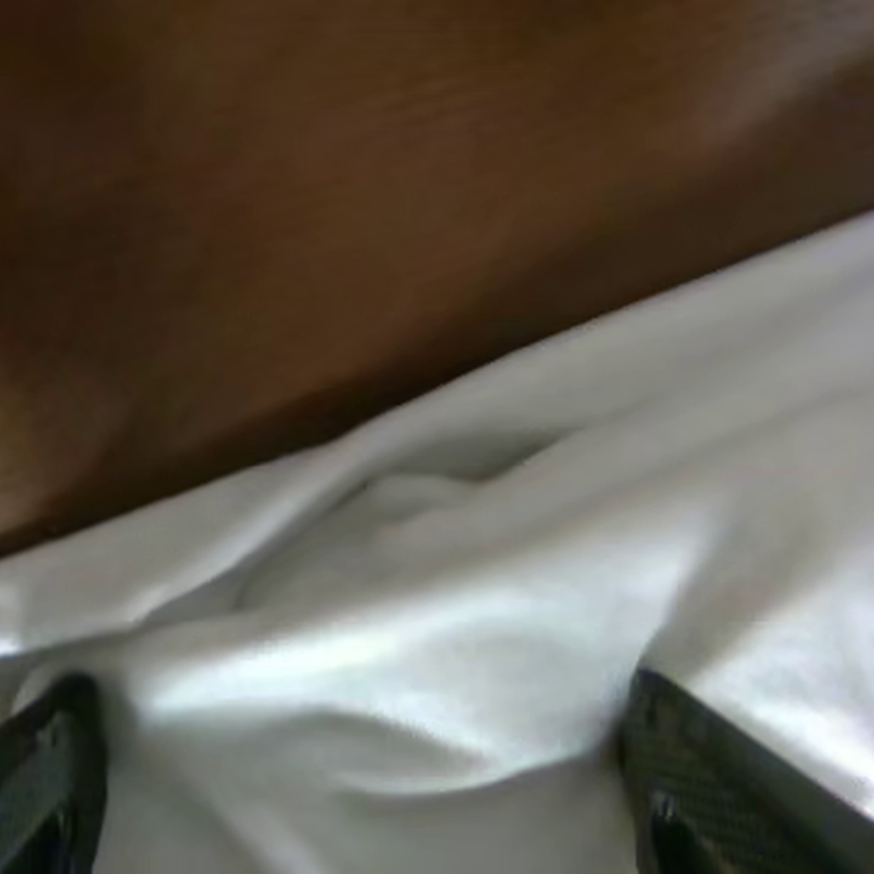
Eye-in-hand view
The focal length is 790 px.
Report the horizontal and vertical correction that brings the gripper in line with the cloth @ (336, 719). [cm]
You point straight at the cloth @ (336, 719) after moving 0.3 cm to the left and 0.3 cm down.
